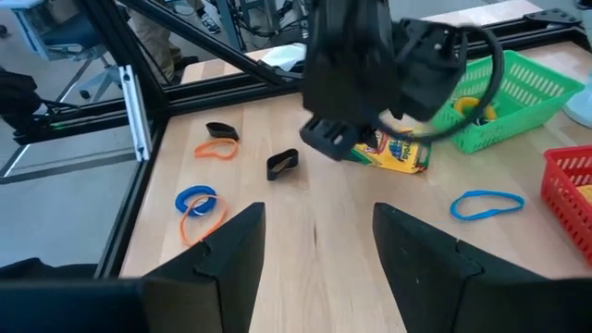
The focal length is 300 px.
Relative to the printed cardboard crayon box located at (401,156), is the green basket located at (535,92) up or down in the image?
Up
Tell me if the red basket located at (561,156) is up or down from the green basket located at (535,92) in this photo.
Down
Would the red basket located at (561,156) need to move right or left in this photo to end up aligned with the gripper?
Left
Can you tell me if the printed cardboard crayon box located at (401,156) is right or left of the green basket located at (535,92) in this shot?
Left
